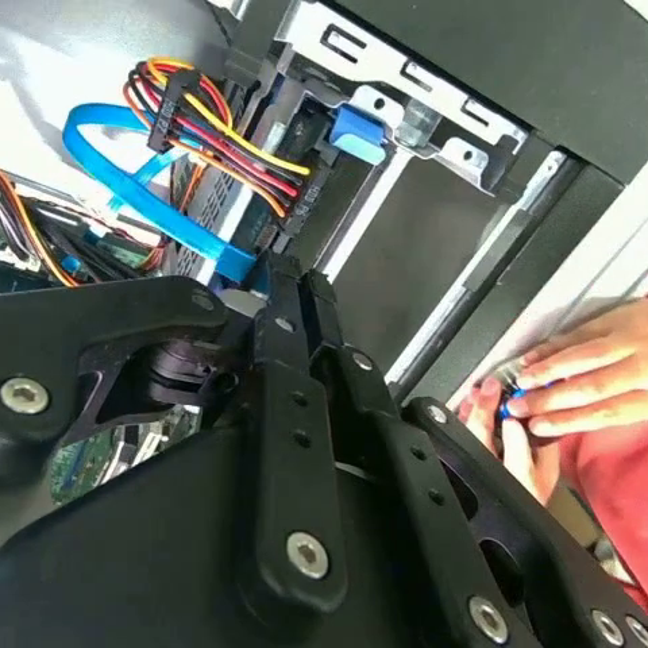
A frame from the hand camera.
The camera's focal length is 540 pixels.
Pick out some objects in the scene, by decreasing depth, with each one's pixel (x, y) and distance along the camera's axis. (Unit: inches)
- green circuit board: [77, 469]; 15.1 in
- black cable bundle: [99, 265]; 10.4 in
- multicolored power cable: [203, 126]; 6.3 in

